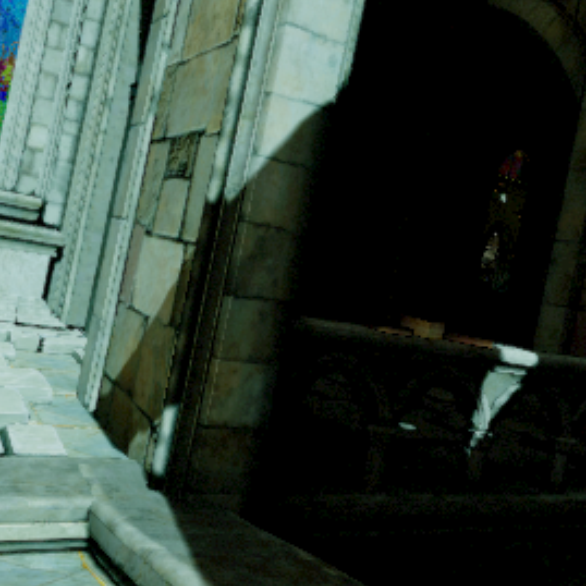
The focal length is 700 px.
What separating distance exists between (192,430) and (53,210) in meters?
6.03

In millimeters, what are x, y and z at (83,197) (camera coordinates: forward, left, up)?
(9341, 2752, 1303)

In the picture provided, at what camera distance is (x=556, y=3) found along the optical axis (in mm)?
9874

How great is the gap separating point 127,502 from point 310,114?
2.64m

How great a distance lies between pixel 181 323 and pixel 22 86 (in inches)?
248

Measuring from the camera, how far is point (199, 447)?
4467mm

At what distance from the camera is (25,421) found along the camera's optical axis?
17.7 ft

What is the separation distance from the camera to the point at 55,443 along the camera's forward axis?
503 centimetres

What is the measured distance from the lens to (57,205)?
31.4 ft

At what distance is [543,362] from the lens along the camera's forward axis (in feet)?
19.4

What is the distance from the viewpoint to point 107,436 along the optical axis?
569 cm

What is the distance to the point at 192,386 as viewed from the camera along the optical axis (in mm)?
4529

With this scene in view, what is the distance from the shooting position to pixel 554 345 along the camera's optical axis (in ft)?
29.7

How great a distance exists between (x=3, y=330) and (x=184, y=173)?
13.9 feet

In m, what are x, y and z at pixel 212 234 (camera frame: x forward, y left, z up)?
(4.47, 0.51, 0.39)

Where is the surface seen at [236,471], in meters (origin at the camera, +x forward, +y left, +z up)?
(4.60, 0.35, -1.13)
